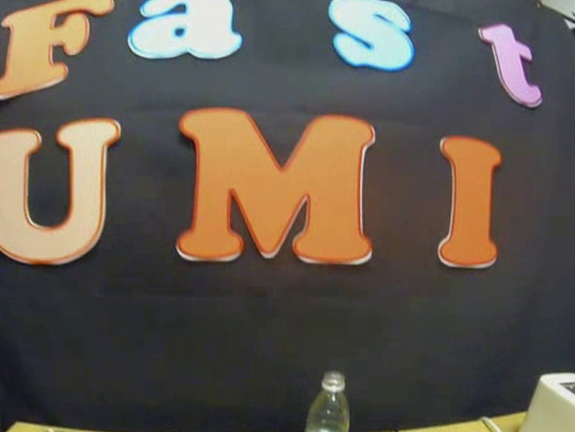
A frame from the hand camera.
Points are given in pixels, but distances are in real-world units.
The straight-line distance between the point at (239, 290) and the point at (362, 317) is 237 mm.
The point at (191, 56) sits 694 mm from the camera.
Seen from the camera, the point at (340, 135) lies at a depth of 727 mm.
The z-distance from the camera to the point at (311, 297) is 713 mm.
The z-distance from the camera to the point at (239, 290) is 692 mm.
